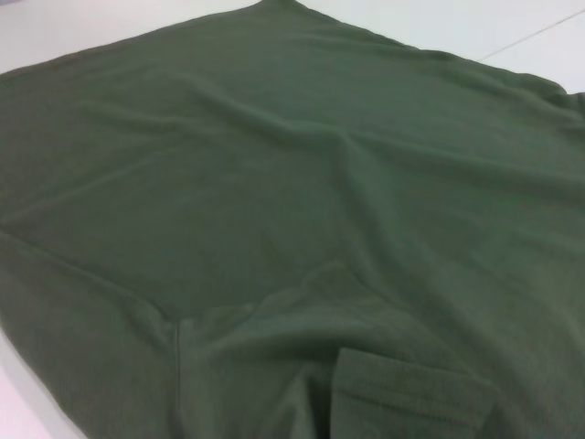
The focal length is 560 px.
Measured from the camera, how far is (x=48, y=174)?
0.416 meters

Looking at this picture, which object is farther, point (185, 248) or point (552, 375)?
point (185, 248)

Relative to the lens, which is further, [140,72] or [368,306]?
[140,72]

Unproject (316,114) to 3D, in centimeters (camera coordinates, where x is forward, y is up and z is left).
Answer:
(47.2, 9.2, -2.6)

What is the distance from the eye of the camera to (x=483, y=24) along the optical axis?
63.3 cm

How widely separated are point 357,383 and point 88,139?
0.312 metres

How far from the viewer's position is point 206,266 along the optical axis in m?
0.326

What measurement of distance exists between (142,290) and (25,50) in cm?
43.3

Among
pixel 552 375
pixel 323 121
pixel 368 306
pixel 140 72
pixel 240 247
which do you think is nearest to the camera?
pixel 552 375

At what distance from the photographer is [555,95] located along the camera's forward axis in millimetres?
459

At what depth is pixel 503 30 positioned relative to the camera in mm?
615

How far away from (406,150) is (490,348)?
188 mm

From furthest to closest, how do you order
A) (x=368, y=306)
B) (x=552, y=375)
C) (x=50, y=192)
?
(x=50, y=192)
(x=368, y=306)
(x=552, y=375)

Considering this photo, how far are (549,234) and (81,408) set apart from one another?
272 millimetres

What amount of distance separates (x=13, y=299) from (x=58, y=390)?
0.076 metres

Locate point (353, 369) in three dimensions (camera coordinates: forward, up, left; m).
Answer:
(0.262, -0.069, -0.031)

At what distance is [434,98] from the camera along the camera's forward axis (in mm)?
484

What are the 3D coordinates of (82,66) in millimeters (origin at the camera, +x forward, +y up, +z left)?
(574, 161, 208)

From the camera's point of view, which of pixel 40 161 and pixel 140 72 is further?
pixel 140 72

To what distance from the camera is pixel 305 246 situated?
1.100 feet

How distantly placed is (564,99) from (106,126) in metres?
0.375

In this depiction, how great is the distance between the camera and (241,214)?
1.198 ft

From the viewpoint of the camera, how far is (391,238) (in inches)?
13.24
